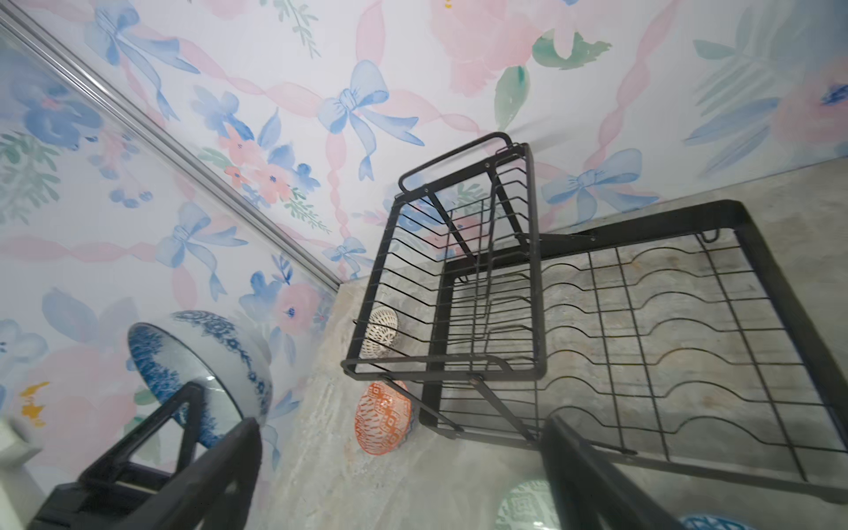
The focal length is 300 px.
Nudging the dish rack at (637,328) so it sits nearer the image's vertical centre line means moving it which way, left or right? left
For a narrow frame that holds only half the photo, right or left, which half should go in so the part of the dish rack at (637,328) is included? right
